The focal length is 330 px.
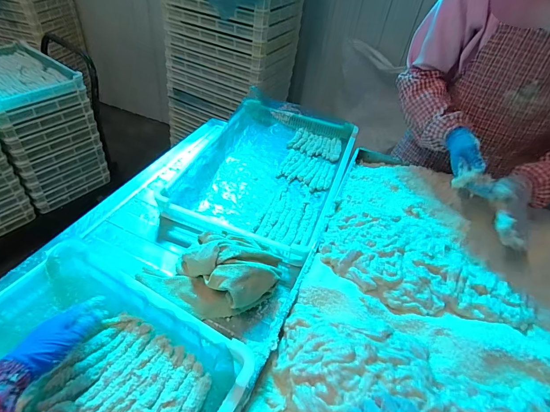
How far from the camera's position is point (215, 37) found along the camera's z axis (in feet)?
5.015

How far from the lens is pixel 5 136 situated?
50.63 inches

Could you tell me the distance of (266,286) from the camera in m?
0.630

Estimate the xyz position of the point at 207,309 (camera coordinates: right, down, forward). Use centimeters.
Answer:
(-12.7, 19.3, 61.4)

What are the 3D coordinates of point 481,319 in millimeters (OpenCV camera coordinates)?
(325, 181, 555)

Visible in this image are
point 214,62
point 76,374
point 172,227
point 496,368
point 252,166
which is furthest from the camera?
point 214,62

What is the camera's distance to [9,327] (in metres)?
0.481

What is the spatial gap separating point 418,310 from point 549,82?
1.882 feet

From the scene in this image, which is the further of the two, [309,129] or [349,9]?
[349,9]

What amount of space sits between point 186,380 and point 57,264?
293 mm

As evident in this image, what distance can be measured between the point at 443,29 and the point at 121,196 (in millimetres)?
877

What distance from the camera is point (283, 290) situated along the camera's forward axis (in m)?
0.681

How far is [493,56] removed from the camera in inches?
30.48

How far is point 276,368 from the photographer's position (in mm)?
493

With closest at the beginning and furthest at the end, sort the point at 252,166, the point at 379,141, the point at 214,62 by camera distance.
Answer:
the point at 252,166 < the point at 214,62 < the point at 379,141

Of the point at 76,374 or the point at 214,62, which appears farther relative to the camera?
the point at 214,62

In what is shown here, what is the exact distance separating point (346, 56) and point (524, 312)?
5.308 feet

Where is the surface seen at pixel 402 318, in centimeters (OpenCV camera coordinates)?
(20.8, 18.5, 56.2)

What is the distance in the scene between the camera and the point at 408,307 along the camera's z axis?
571 mm

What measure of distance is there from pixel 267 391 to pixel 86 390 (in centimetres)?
24.9

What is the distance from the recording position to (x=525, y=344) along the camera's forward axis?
0.536 meters

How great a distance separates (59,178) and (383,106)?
5.701ft

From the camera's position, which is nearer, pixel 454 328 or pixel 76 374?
pixel 76 374
